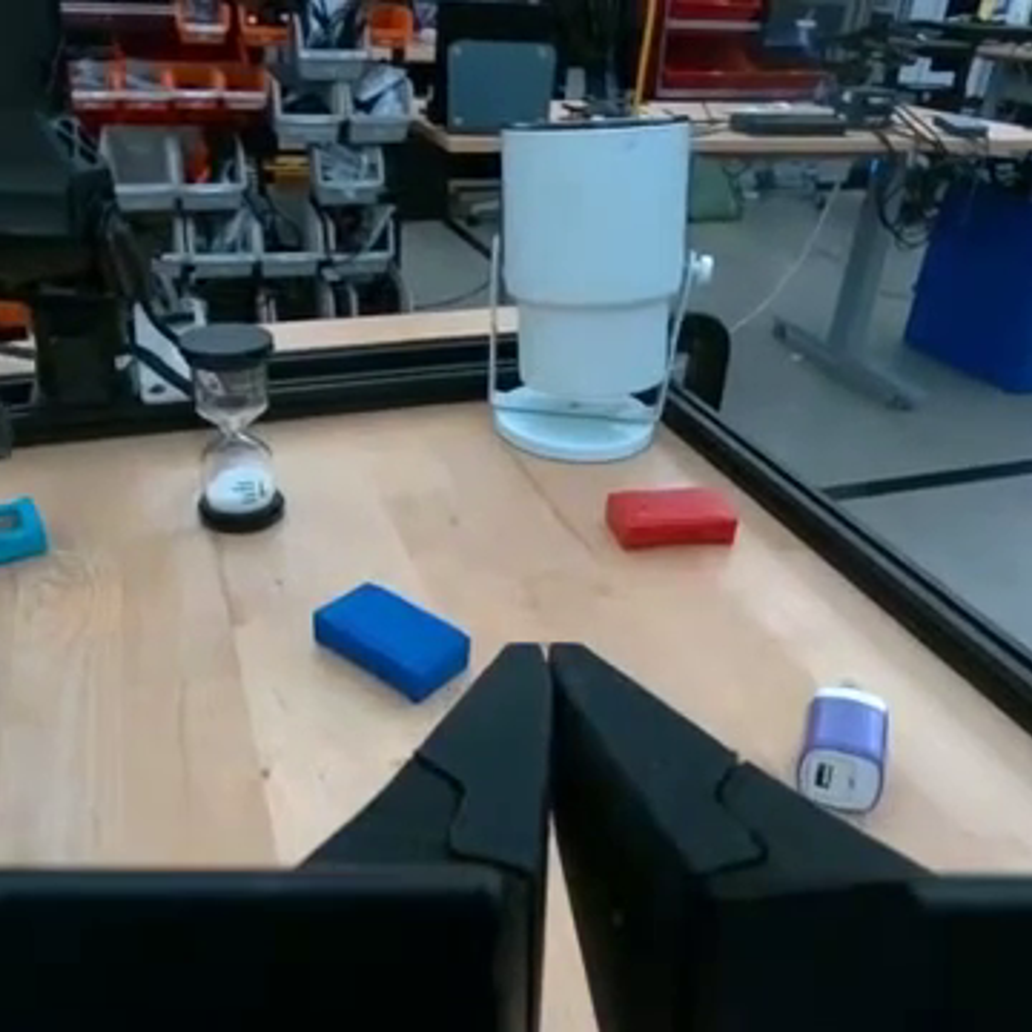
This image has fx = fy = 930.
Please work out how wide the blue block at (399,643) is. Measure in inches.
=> 1.3
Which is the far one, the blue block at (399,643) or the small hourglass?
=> small hourglass
